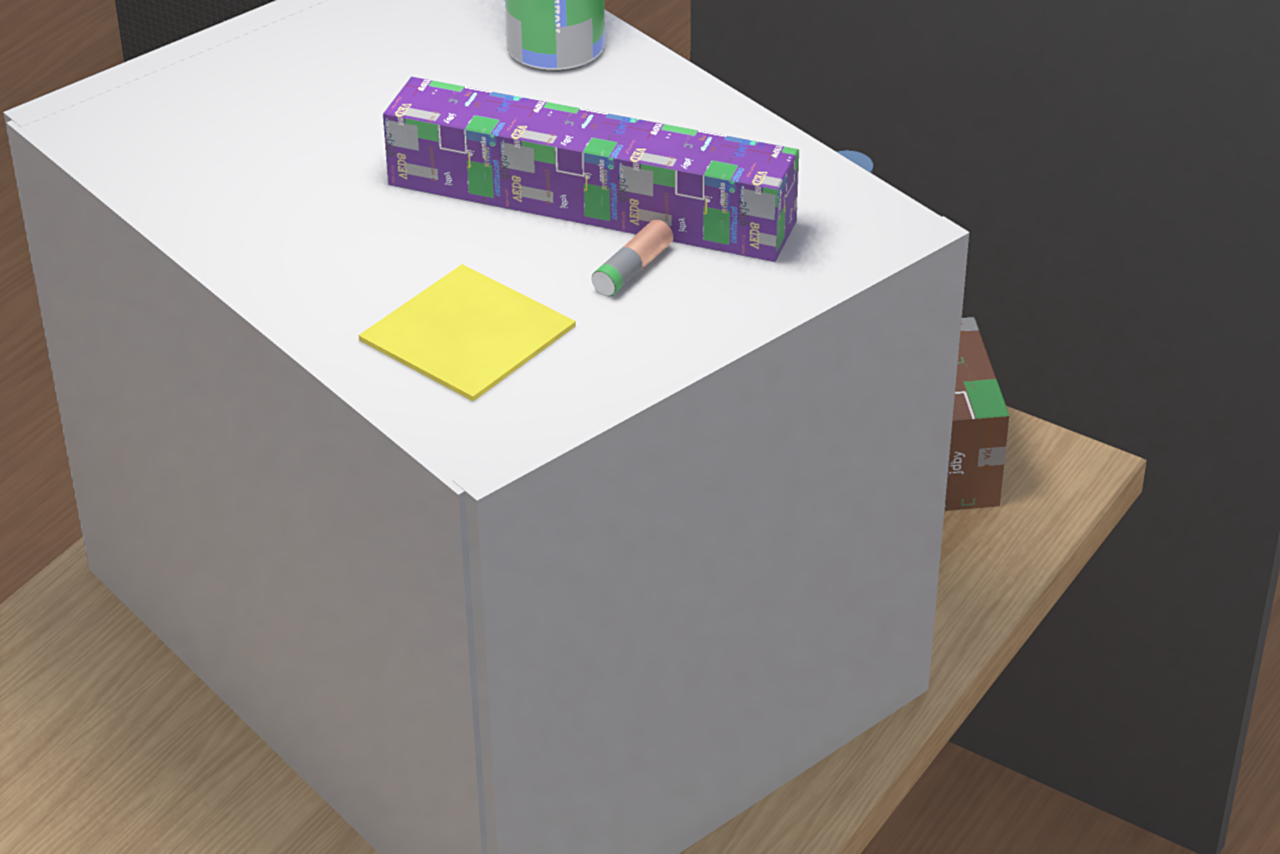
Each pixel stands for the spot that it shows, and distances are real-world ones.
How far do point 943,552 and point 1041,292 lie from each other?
473mm

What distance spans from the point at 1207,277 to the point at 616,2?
153.4 centimetres

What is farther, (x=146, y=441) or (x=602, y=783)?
(x=146, y=441)

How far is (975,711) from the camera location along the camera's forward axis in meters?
2.330

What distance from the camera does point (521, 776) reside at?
4.238 ft

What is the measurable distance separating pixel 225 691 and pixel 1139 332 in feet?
2.649

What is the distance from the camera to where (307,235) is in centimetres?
131.7

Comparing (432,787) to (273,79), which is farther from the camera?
(273,79)

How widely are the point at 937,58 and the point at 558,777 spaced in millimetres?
824

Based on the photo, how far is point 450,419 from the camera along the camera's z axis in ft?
3.961

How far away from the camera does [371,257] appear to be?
51.27 inches

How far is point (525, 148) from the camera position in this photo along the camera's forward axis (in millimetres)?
1304

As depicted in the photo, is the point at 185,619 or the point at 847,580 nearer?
the point at 847,580

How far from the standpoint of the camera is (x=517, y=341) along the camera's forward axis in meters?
1.245

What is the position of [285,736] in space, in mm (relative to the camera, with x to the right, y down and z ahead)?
(-193, 168, 1461)

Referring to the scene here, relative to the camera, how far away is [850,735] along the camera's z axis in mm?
1485

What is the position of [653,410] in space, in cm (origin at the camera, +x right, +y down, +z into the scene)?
(0.6, -0.7, 121.6)
